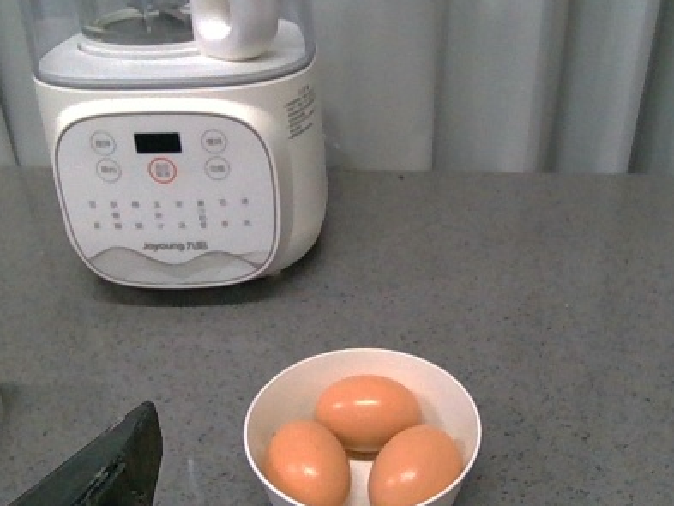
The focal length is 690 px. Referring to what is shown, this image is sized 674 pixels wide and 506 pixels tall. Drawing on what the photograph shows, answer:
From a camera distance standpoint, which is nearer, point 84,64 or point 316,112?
point 84,64

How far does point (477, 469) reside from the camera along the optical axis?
37.1 centimetres

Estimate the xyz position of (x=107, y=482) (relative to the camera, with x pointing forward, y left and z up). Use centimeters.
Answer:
(8.3, 2.8, -2.8)

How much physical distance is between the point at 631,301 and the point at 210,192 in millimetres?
323

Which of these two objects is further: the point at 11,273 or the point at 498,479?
the point at 11,273

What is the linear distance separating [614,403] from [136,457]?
0.38 metres

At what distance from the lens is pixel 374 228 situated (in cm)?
62.1

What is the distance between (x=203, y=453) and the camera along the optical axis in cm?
38.9

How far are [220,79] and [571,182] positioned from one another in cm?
40.7

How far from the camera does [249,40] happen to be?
45.6 centimetres

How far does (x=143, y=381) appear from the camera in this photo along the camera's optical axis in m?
0.45

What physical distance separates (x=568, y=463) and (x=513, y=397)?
5.9 centimetres

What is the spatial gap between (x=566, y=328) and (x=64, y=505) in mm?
449

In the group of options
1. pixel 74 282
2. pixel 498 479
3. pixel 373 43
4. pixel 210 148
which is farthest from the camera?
pixel 373 43

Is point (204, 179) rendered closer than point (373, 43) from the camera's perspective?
Yes

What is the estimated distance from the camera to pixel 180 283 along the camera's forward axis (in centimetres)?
50.3

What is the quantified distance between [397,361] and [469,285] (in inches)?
6.62

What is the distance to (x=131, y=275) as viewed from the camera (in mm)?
502

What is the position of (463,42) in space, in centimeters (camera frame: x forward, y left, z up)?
(69.7, -13.0, 21.6)

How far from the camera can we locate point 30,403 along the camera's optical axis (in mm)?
434

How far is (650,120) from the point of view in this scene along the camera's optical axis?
735 millimetres

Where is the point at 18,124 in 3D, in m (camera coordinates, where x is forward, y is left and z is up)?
(0.777, 0.354, 0.143)

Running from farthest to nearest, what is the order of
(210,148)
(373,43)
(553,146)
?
(553,146), (373,43), (210,148)
